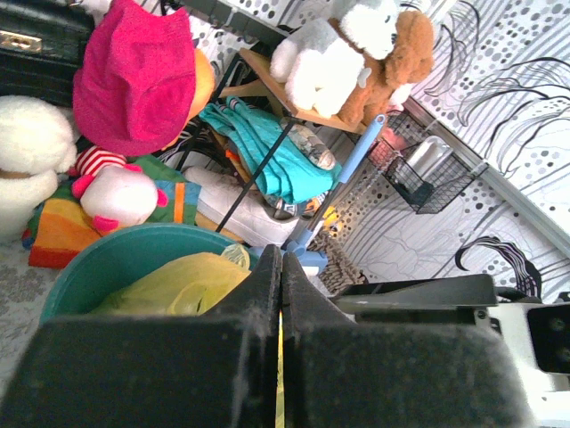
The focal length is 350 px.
Between the point at x=113, y=142 and the point at x=22, y=277, the greater distance from the camera belongs to the point at x=113, y=142.
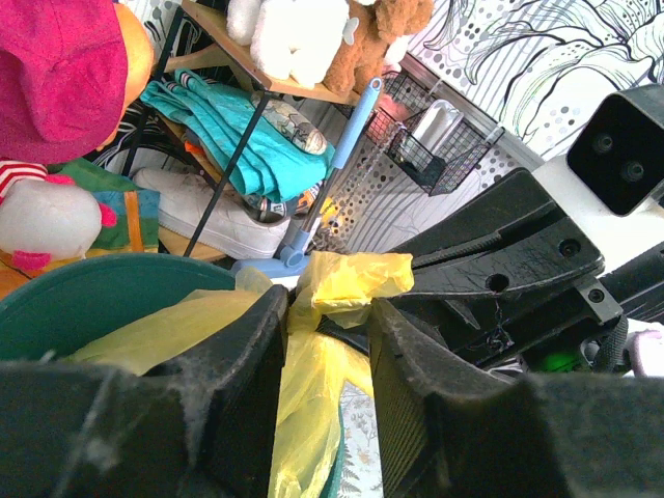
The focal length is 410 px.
Between the point at x=362, y=180 and the point at x=410, y=474, the greater distance from the camera belongs to the point at x=362, y=180.
